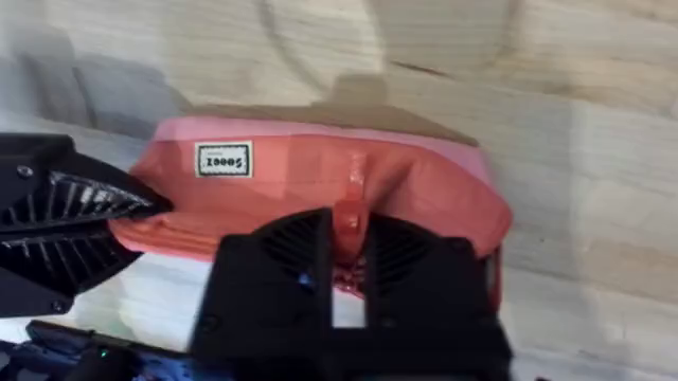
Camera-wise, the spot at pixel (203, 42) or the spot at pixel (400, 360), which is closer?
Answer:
It's the spot at pixel (400, 360).
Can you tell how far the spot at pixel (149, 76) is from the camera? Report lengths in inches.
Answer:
Its depth is about 9.6 inches.
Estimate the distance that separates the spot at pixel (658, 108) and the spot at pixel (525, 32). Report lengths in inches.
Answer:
I get 3.4 inches.
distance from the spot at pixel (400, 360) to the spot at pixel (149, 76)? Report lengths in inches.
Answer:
It's about 9.1 inches.
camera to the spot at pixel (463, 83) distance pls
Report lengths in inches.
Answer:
The camera is 8.5 inches from the spot at pixel (463, 83).
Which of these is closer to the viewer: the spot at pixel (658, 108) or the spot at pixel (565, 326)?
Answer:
Pretty sure it's the spot at pixel (658, 108).
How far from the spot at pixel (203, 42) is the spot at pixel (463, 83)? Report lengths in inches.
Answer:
Straight line: 5.9 inches.
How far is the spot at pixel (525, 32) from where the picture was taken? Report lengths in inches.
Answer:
Depth: 7.7 inches.
